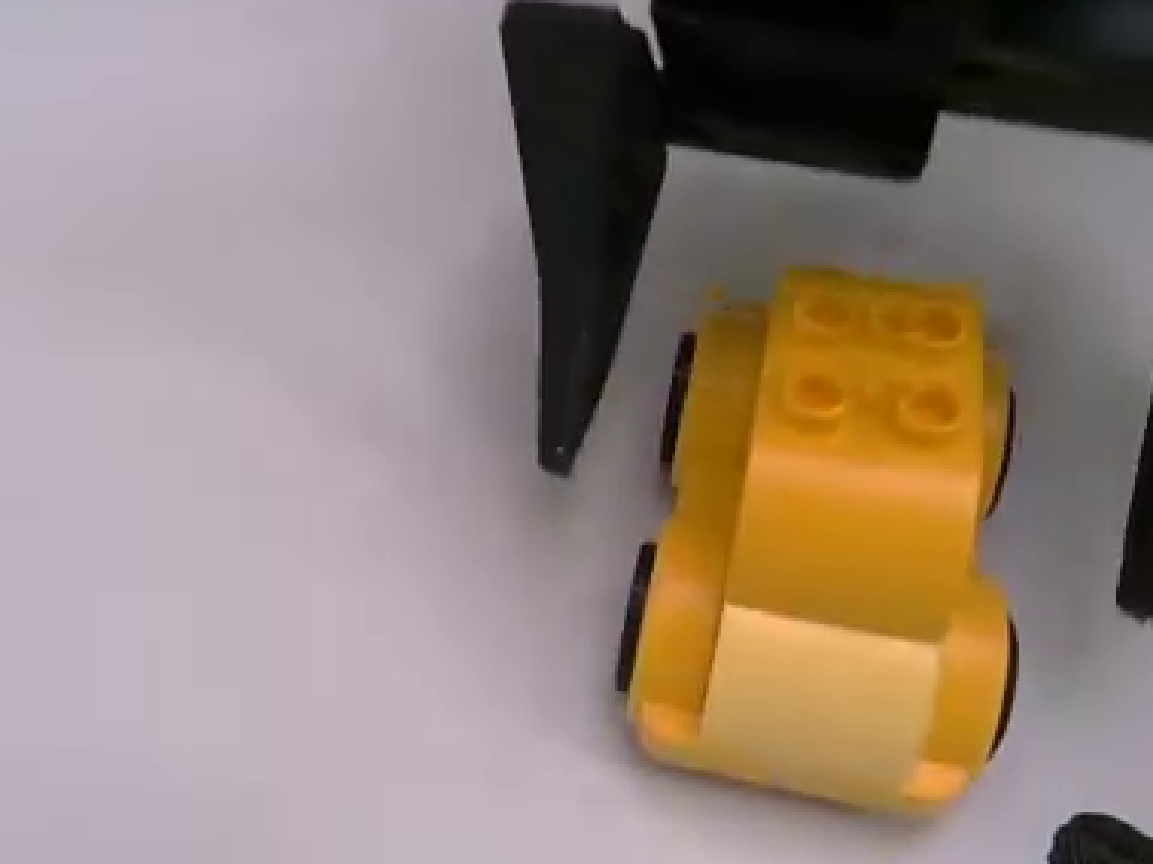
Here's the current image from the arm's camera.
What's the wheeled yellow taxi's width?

About 4.9 centimetres

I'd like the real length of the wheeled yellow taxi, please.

About 8.2 centimetres

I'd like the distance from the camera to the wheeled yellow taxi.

About 16.6 centimetres

